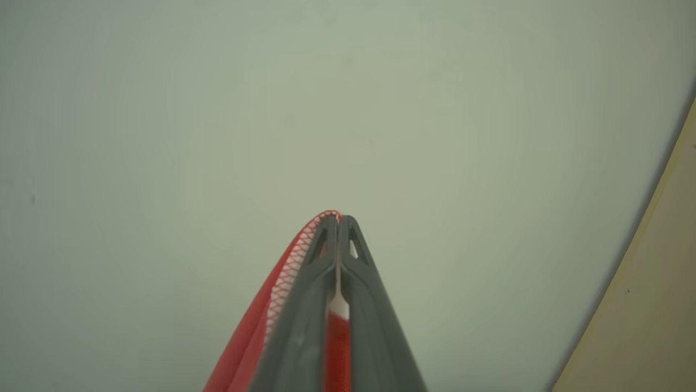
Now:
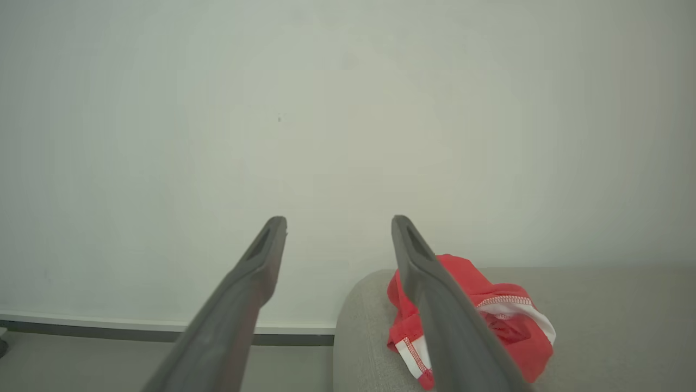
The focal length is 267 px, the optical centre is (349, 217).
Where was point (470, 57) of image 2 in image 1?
[337, 179]
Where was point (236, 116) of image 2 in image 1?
out of view
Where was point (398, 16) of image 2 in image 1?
[258, 106]
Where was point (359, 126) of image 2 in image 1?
[178, 221]
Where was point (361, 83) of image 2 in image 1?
[191, 169]
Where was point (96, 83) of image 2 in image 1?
out of view
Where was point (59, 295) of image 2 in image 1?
out of view
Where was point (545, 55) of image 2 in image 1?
[416, 197]
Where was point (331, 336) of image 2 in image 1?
out of view
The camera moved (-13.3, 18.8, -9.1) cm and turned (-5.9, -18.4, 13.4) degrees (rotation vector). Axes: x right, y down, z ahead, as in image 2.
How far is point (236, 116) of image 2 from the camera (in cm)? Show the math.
Same point in image 1: out of view, so can't triangulate
Depth ≈ 52.2 cm
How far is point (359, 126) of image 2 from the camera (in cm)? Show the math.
Same point in image 1: (178, 221)
Lens distortion: small
Without the rotation = (178, 221) rotated by (5.9, 18.4, -13.4) degrees = (283, 220)
Shift in y = 220 - 126 = 94 px
Pixels from centre = 220 - 217 = 3 px
Depth = (focal length · move down - pixels from centre · move ahead) / shift = (267 · 18.8 - 3 · (-9.1)) / 94 = (5019.6 - (-27.3)) / 94 = 5046.9 / 94 = 53.7 cm
